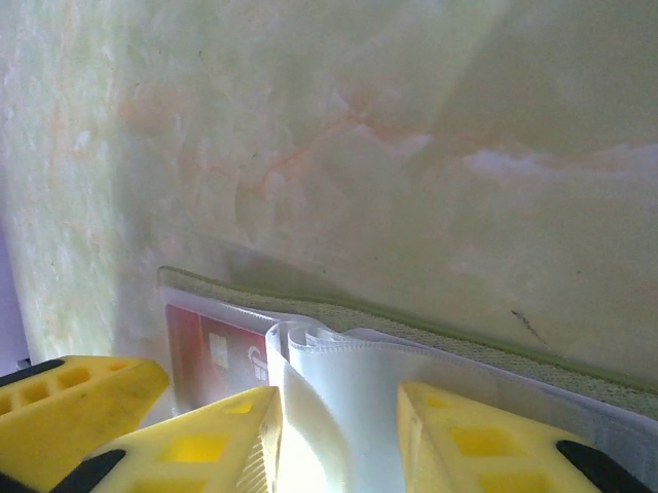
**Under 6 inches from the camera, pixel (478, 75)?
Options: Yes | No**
Yes

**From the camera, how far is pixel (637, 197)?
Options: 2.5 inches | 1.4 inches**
2.5 inches

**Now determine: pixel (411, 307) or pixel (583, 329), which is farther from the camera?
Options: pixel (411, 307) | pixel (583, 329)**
pixel (411, 307)

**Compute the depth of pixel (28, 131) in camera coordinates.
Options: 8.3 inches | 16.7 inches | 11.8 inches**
11.8 inches

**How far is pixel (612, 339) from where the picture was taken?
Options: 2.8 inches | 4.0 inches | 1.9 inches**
2.8 inches

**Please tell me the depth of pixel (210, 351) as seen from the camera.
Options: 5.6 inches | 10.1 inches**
5.6 inches

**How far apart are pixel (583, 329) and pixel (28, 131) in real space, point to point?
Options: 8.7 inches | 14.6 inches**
14.6 inches

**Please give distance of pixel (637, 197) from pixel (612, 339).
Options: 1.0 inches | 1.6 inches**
1.0 inches

